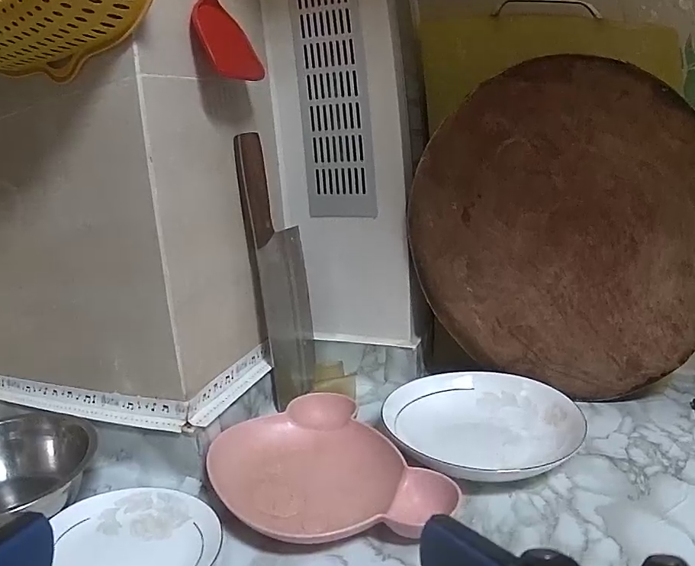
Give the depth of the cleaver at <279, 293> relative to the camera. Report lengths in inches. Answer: 24
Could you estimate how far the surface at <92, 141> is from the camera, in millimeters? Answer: 436
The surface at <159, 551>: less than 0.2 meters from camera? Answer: No
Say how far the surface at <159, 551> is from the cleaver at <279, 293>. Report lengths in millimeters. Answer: 305
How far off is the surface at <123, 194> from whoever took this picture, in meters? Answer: 0.44
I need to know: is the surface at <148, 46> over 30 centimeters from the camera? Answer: Yes
